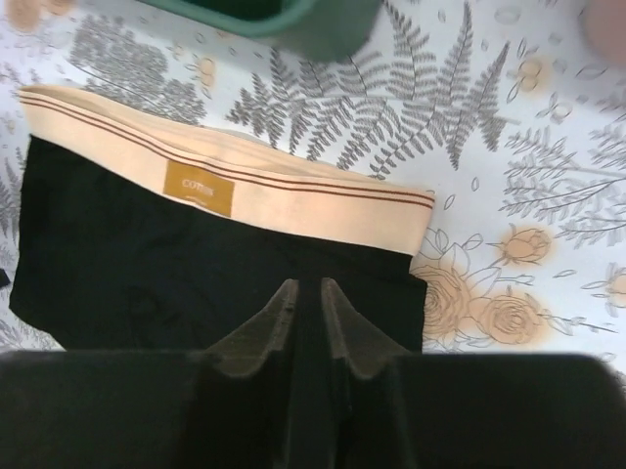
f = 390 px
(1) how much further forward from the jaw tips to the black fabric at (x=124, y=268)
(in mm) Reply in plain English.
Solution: Depth-wise, along the approach, the black fabric at (x=124, y=268) lies in front of the fingers by 85 mm.
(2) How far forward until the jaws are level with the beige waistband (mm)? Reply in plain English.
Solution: Measured along the approach axis, the fingertips are short of the beige waistband by 103 mm.
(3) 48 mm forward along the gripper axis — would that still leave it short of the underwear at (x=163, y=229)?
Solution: Yes
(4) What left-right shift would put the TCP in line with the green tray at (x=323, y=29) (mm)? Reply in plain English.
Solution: Taken left-right from the claw, the green tray is located 5 mm to the right.
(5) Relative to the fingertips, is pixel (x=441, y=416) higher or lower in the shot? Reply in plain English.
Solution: In the shot, pixel (x=441, y=416) appears lower than the fingertips.
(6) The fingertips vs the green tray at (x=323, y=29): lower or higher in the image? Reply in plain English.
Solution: In the image, the fingertips appear lower than the green tray at (x=323, y=29).
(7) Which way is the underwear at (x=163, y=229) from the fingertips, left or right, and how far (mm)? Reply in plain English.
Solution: The arm's lateral step to align the jaws with the underwear at (x=163, y=229) is 103 mm to the left.
